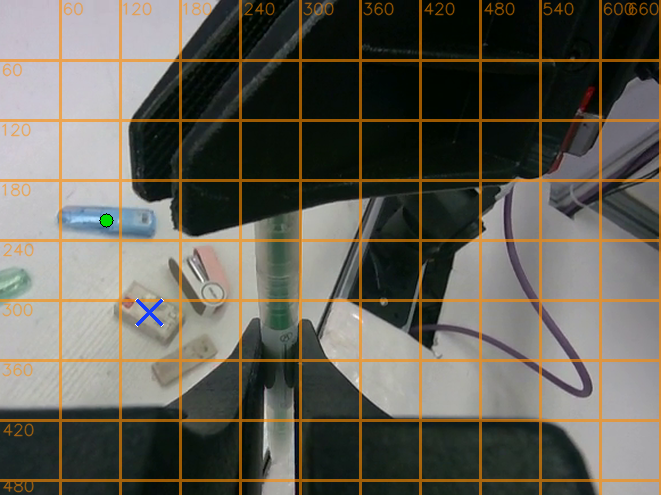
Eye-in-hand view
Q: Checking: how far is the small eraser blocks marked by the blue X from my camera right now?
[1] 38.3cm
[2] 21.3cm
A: 1
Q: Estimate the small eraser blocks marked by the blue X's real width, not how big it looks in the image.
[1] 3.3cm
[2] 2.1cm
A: 1
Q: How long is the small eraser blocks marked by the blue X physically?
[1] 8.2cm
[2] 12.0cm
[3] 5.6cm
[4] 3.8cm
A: 3
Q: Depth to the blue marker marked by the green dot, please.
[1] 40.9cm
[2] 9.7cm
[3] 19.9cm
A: 1
